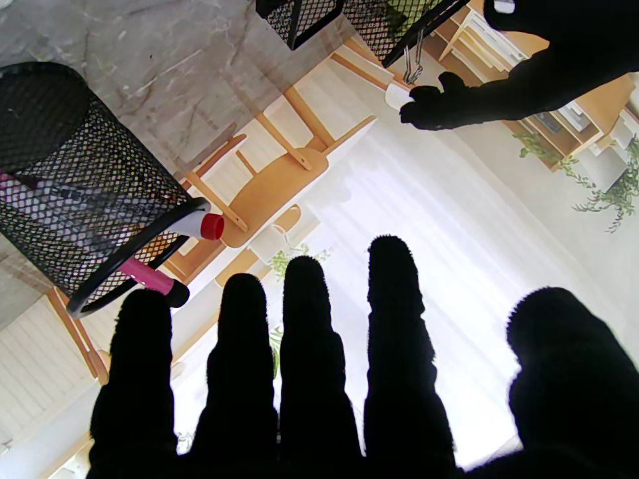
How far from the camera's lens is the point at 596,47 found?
246 millimetres

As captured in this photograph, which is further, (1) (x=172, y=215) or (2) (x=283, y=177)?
(2) (x=283, y=177)

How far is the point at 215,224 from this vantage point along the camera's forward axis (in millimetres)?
186

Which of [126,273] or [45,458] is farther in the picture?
[45,458]

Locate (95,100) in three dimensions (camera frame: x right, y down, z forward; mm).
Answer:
(-120, -75, 197)

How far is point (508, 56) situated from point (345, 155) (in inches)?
11.43

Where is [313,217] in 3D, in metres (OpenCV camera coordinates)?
(-0.008, -0.029, 0.476)

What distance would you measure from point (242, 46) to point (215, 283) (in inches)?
11.28

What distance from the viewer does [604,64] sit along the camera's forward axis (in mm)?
249

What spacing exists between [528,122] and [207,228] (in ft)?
1.662

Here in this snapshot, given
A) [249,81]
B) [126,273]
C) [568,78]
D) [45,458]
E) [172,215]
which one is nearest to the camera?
[172,215]

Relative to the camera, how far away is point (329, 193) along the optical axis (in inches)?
18.97

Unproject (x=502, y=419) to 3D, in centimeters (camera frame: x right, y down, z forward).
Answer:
(22.8, 22.4, 44.3)

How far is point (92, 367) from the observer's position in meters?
0.466

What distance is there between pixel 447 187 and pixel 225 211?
29.9cm

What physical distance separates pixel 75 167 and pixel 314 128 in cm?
35.6

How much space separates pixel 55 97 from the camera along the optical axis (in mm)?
176

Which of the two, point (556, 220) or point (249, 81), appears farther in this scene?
point (556, 220)

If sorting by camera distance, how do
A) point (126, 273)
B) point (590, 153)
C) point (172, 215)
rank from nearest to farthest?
point (172, 215), point (126, 273), point (590, 153)

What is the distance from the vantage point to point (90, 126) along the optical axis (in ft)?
0.622

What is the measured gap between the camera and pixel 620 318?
0.482 meters

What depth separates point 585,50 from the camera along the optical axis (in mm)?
248

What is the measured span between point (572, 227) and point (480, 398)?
265 millimetres
